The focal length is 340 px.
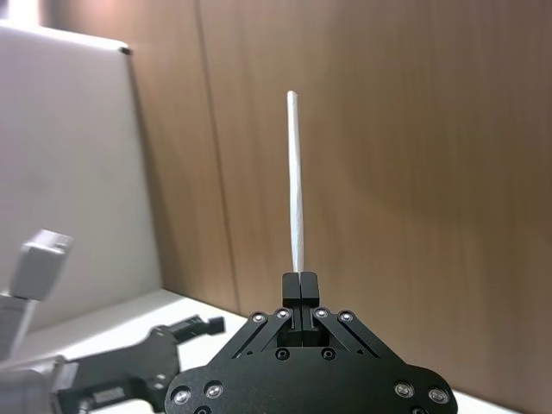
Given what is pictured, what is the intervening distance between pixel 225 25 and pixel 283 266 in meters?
0.464

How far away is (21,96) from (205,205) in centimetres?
47.1

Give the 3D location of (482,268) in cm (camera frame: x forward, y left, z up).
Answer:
(37.6, -23.0, -6.9)

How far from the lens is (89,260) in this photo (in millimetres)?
854

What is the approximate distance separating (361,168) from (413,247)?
0.420 ft

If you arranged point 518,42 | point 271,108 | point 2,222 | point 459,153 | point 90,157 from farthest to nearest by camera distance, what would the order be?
1. point 90,157
2. point 2,222
3. point 271,108
4. point 459,153
5. point 518,42

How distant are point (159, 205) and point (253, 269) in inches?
15.43

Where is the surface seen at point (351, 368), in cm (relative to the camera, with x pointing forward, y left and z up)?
(10.8, -2.4, -5.2)

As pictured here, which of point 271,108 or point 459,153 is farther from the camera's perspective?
point 271,108

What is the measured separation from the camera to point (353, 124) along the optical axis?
1.568 ft

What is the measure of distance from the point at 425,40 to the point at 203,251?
0.629m

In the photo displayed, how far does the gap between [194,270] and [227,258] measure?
0.157 metres

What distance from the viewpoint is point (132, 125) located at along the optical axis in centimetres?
93.0

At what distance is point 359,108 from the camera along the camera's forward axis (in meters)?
0.467

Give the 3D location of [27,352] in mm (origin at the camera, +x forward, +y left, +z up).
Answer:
(699, 517, -303)

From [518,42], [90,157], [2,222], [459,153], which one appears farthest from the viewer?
[90,157]

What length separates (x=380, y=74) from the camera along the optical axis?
0.437m

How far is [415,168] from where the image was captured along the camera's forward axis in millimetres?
425

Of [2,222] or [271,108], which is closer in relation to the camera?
[271,108]

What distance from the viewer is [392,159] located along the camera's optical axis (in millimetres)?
444

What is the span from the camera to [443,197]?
0.402 metres

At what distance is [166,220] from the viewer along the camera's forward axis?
0.930 metres

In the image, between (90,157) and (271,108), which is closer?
(271,108)
